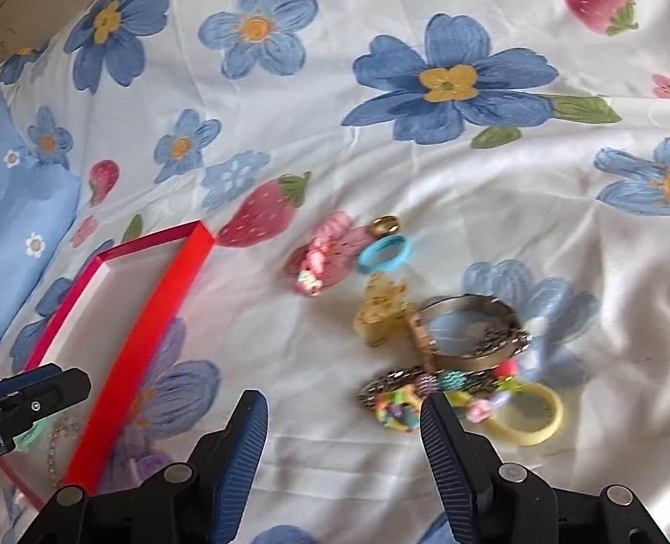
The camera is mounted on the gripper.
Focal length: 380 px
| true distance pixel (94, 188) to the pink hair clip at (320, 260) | 65.8 cm |
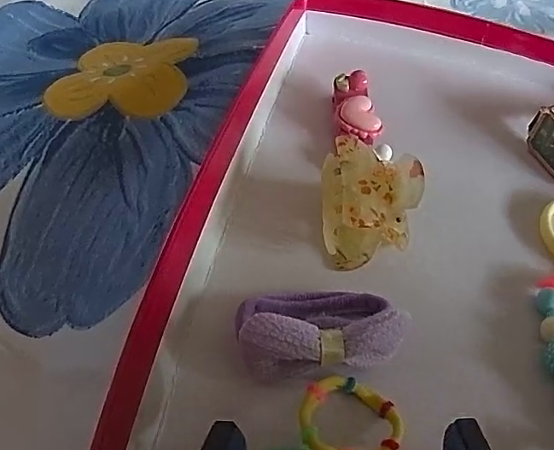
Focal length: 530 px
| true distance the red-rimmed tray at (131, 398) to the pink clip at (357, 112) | 14.4 cm |
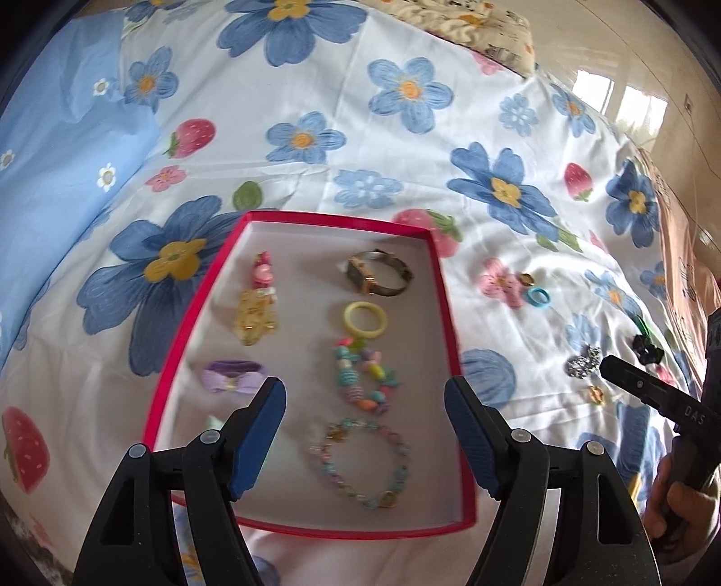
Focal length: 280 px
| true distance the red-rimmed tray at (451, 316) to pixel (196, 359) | 21.2 cm |
